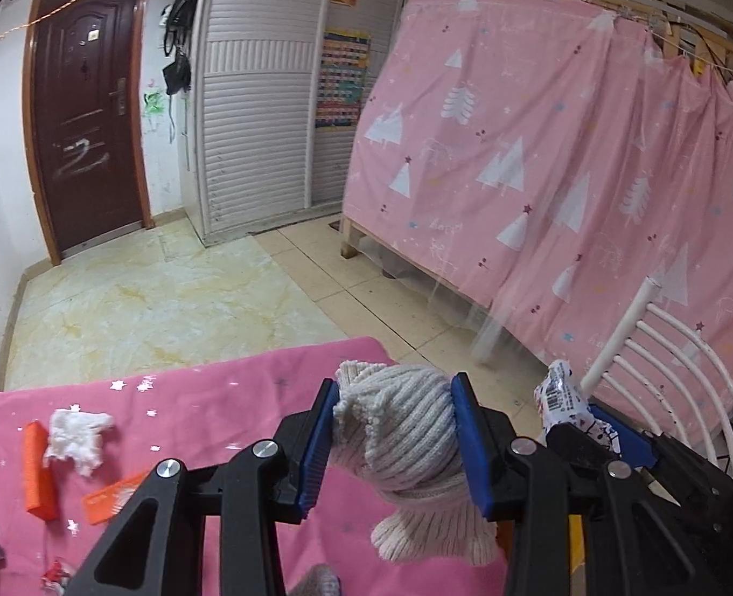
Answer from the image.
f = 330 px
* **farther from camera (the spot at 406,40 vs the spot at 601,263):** The spot at 406,40
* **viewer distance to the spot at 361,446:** 107 mm
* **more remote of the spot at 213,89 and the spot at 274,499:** The spot at 213,89
